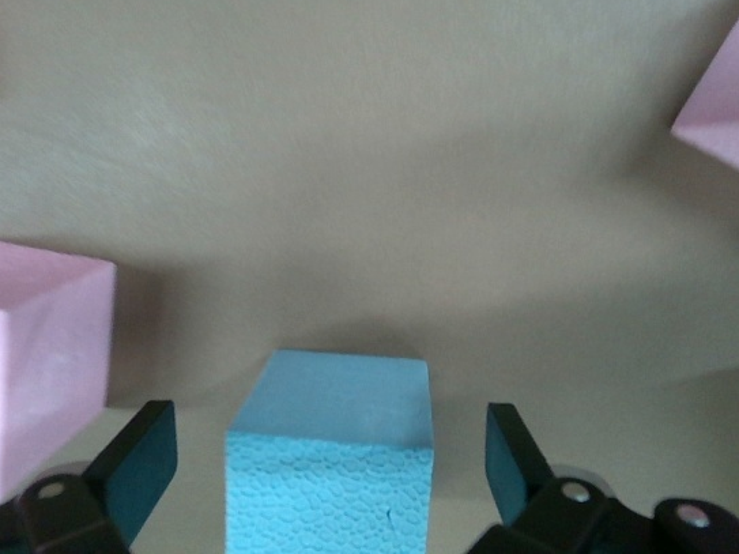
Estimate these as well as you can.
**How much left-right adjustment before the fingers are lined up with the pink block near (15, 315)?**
left 9.1 centimeters

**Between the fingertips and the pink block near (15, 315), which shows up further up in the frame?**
the pink block near (15, 315)

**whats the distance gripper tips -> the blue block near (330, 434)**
~1.5 centimeters

